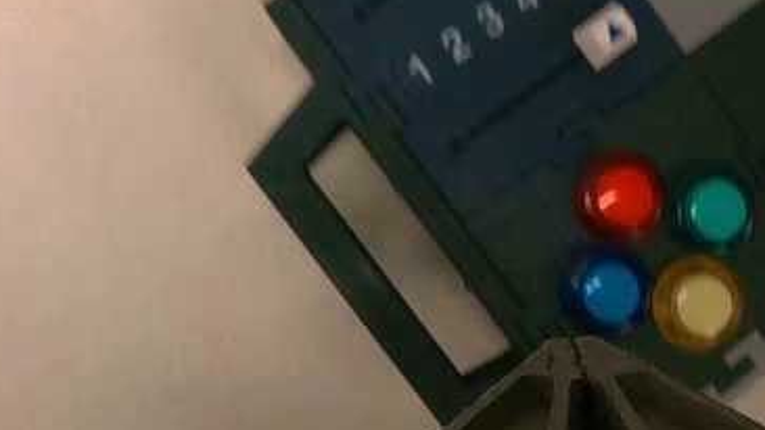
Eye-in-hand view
How wide is the button at x=621, y=182 where the fingers would close on it (centimeters)?
2.9 cm.
From where this photo was taken, how far away is the button at x=621, y=182 (centimeters)?
30.9 cm.
